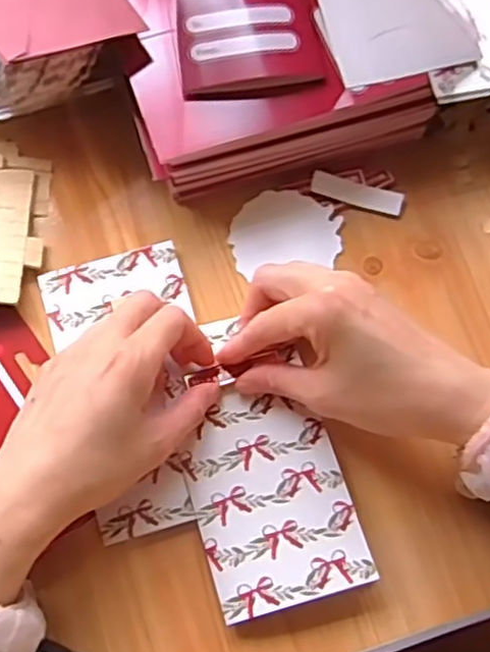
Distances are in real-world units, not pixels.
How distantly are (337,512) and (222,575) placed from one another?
72 mm

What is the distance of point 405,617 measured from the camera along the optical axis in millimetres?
361

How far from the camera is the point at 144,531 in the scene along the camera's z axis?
0.370 metres

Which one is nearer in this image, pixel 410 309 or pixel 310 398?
pixel 310 398

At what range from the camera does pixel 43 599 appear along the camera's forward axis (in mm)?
356

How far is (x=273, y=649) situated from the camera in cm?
35.2

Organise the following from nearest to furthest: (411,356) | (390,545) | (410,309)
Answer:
1. (411,356)
2. (390,545)
3. (410,309)

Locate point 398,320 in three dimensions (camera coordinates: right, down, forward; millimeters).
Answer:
(77, -2, 348)

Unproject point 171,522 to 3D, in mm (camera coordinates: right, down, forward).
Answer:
(-41, 110, 371)

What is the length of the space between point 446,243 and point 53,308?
0.253 metres

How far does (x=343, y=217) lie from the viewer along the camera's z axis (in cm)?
45.9

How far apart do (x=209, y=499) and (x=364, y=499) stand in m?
0.090

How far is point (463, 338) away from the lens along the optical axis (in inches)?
16.99

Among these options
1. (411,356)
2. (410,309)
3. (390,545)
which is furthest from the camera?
(410,309)

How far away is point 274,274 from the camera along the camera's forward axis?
1.266 ft

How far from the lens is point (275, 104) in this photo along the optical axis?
1.473ft

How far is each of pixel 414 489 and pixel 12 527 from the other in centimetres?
22.1

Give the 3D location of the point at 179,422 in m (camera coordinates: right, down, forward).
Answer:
(-0.035, 0.052, 0.365)

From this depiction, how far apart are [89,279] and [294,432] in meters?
0.160

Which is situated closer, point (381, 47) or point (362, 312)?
point (362, 312)

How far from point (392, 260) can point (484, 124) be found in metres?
0.125

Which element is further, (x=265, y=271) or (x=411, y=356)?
(x=265, y=271)

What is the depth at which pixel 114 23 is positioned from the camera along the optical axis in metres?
0.435
